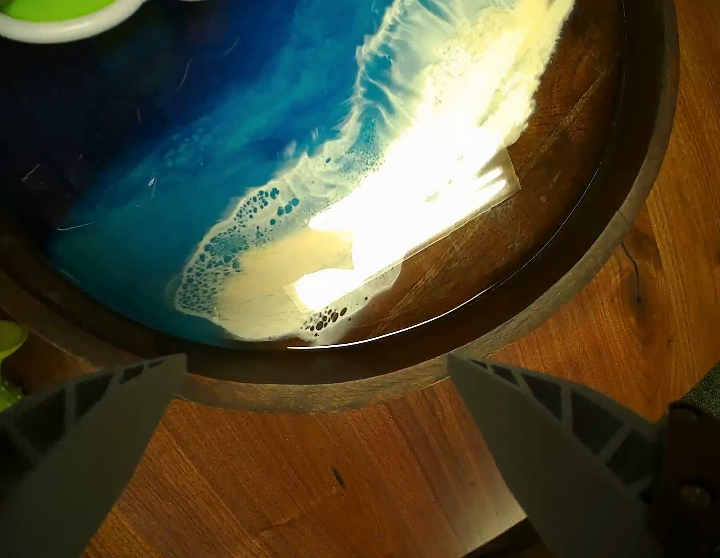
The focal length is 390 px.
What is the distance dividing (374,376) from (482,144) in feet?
0.46

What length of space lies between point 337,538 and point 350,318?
170mm

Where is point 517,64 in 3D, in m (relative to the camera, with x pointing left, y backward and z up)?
(-0.091, -0.207, 0.120)

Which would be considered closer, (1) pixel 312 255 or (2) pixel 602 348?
(1) pixel 312 255

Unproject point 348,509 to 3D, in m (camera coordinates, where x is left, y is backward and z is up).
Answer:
(0.006, -0.261, -0.160)

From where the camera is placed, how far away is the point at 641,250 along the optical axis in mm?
269

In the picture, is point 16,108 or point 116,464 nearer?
point 116,464

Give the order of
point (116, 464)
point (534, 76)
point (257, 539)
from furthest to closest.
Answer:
point (257, 539)
point (534, 76)
point (116, 464)

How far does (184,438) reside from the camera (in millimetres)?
225

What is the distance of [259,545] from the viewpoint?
0.25 m

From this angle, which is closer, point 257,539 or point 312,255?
point 312,255

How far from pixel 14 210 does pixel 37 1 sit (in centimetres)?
11.2

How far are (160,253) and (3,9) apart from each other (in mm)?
127

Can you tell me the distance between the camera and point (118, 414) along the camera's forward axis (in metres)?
0.08

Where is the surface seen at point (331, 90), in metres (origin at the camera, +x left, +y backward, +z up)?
(0.014, -0.189, 0.096)

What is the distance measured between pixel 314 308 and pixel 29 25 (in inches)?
7.06

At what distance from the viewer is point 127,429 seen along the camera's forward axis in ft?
0.26

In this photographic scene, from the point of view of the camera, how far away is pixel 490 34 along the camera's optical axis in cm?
20.0

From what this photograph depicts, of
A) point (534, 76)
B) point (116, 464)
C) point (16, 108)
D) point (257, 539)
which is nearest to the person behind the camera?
point (116, 464)

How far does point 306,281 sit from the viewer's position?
20.8cm

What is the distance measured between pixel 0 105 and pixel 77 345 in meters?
0.13

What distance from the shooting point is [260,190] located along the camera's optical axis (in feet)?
0.63

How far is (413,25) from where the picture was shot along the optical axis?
0.19 meters
